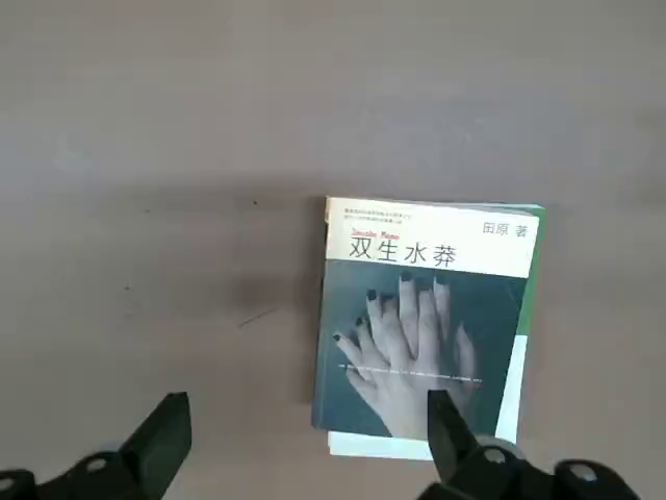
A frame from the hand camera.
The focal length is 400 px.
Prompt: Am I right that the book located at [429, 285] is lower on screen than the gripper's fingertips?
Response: No.

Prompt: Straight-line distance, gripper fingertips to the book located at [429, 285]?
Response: The book located at [429, 285] sits 200 mm from the gripper's fingertips.

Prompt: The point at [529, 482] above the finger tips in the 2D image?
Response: No.

